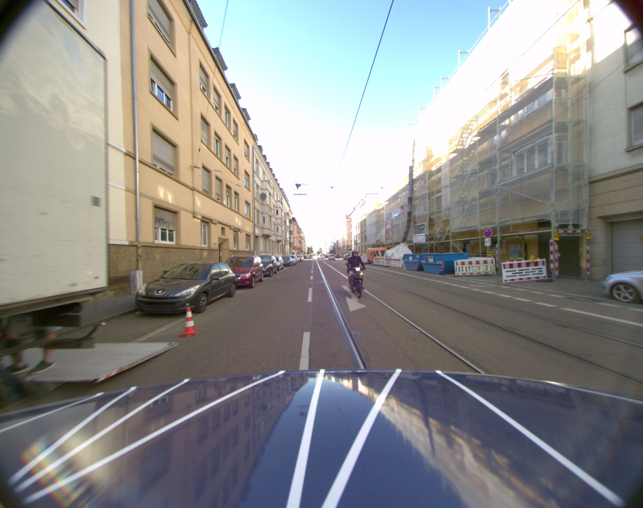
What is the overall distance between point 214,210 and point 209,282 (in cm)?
1060

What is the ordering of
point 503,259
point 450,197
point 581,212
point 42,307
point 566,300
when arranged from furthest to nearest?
point 450,197 → point 503,259 → point 581,212 → point 566,300 → point 42,307

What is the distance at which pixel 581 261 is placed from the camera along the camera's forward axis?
10.9 m

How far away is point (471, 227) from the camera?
15.8m

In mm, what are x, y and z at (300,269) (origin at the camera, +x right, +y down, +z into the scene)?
(-2552, 1435, 25784)

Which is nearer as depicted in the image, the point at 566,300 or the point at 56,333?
the point at 56,333

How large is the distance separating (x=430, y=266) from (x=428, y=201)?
7757mm

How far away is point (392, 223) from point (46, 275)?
32528 millimetres

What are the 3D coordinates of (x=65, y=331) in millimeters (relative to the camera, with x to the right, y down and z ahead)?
(-2813, 816, 2469)

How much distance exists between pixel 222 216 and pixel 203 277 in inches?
399

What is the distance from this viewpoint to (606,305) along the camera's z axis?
6984 millimetres

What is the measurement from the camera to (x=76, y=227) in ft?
7.71

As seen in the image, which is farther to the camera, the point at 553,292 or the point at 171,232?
the point at 171,232

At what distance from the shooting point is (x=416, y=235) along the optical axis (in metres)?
24.1

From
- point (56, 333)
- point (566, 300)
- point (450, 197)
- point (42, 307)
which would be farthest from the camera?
point (450, 197)

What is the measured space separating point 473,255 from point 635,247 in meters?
6.83

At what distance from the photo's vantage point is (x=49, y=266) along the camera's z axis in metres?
2.11

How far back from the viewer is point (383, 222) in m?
42.2

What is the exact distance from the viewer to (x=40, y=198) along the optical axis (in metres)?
2.03

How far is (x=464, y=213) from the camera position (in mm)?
16493

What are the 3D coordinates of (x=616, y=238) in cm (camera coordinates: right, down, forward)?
(1316, -78, 1013)

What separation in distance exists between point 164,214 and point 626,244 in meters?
21.0

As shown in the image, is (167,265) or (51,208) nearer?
(51,208)
